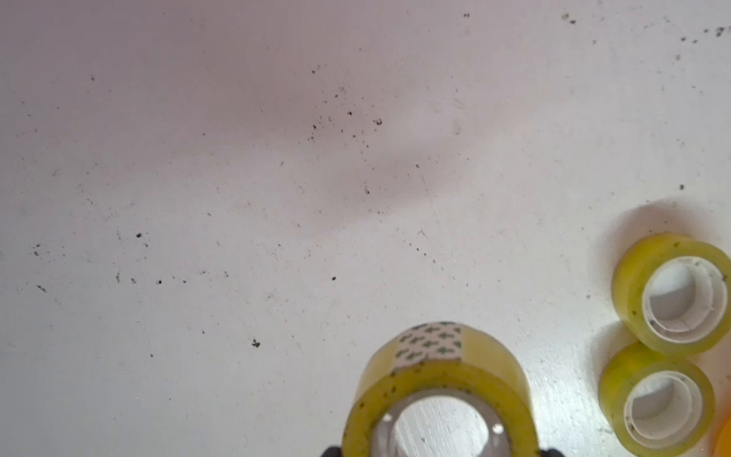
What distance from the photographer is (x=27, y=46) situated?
20.7cm

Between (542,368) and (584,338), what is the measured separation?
0.96 inches

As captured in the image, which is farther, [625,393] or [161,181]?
[161,181]

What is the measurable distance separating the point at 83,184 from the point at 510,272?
0.200 m

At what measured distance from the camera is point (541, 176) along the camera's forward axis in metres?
0.167

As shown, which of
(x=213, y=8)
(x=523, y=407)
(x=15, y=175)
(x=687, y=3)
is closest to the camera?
(x=523, y=407)

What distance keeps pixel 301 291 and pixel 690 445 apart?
0.627 ft

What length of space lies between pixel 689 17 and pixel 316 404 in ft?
0.768

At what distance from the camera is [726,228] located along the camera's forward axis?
153 mm

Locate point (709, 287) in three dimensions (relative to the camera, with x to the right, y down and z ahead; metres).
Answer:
(0.147, 0.024, 0.148)

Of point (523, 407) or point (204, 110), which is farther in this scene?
point (204, 110)

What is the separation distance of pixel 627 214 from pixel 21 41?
0.903 ft

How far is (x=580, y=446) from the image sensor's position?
0.182 m

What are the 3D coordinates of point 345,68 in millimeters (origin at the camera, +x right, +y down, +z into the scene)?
(-7, -64, 179)

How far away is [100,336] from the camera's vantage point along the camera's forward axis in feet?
0.731

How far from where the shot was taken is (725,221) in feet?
0.501

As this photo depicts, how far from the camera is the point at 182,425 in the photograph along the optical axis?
0.222 meters

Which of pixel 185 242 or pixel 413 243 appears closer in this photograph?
pixel 413 243

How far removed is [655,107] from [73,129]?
257mm

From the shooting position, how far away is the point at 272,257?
0.652ft

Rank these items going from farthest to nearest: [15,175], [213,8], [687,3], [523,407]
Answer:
[15,175] > [213,8] > [687,3] > [523,407]

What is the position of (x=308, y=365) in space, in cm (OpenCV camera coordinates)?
(-2.6, 6.4, 20.3)

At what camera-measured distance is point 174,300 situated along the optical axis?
0.212 meters
